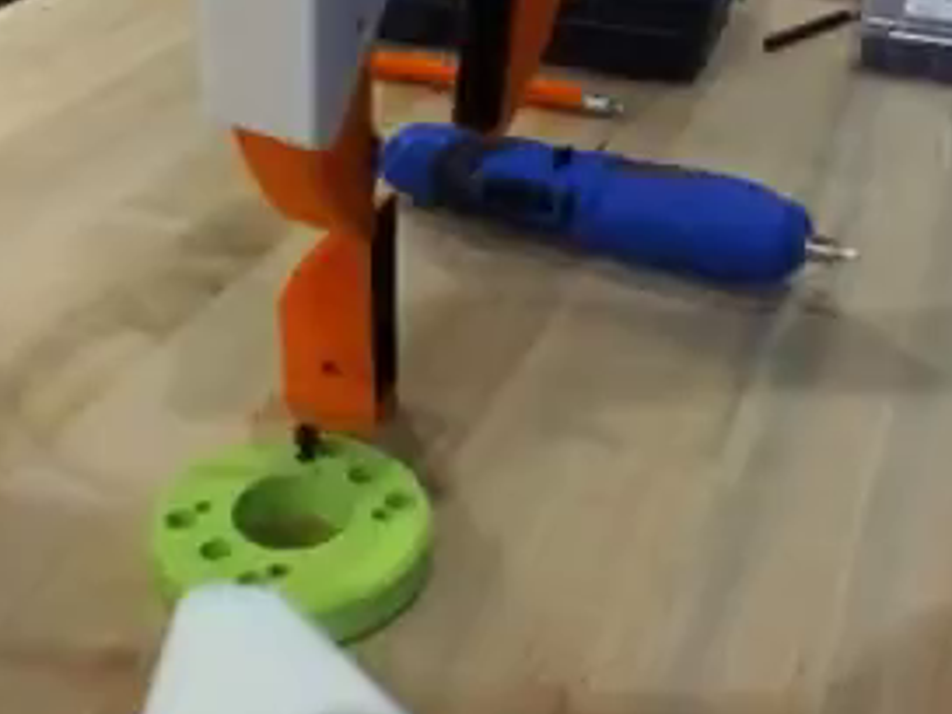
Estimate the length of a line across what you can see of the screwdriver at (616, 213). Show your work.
True span ≈ 4.4 cm
Endpoints: (608, 253), (628, 157)
Span in pixels = √((628 − 608)² + (253 − 157)²) = 98 px
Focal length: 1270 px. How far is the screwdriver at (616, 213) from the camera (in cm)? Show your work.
Depth = focal length × true span ÷ span in pixels = 1270 × 4.4 ÷ 98 = 57.0 cm
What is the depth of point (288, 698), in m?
0.138
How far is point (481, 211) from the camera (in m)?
0.597
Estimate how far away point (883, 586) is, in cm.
41.9
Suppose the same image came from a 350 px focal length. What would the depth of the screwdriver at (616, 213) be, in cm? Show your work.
Depth = focal length × true span ÷ span in pixels = 350 × 4.4 ÷ 98 = 15.7 cm
